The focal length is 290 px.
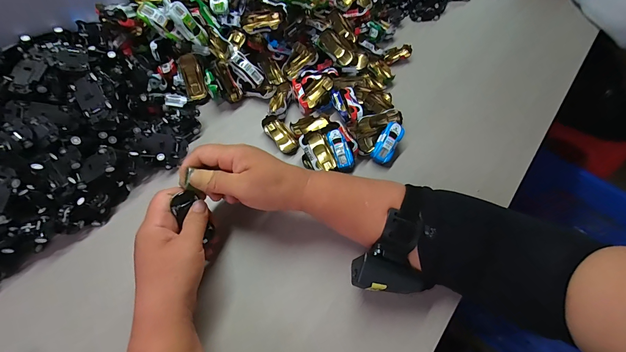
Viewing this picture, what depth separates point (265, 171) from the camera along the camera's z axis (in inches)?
11.63

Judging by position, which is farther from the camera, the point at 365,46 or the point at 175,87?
the point at 365,46

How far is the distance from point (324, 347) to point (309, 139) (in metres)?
0.26

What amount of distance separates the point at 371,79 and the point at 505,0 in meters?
0.45

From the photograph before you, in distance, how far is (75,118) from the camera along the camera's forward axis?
0.36m

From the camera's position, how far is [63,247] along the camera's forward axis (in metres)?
0.34

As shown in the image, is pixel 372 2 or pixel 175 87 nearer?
pixel 175 87

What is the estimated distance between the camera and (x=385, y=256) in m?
0.30

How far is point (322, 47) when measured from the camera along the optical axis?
0.47 meters

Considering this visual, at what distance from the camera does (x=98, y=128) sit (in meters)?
0.36

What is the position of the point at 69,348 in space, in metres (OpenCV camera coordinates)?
(-0.248, 0.176, 0.296)

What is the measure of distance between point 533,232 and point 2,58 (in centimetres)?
59.8

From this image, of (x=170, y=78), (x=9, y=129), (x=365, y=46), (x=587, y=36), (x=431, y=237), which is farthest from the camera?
(x=587, y=36)

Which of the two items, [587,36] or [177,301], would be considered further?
[587,36]

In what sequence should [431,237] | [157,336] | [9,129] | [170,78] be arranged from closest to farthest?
1. [157,336]
2. [431,237]
3. [9,129]
4. [170,78]

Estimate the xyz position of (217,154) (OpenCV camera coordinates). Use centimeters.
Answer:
(-9.9, -2.3, 30.2)

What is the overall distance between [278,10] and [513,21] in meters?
0.58

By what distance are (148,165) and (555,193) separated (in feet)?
3.70

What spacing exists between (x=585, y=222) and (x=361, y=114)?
3.072 ft

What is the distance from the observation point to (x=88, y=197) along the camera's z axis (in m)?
0.34

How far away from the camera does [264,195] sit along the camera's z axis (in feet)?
0.96

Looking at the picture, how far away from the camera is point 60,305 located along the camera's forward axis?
314mm

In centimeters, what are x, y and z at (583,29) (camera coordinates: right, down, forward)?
(56.3, -30.6, 60.4)
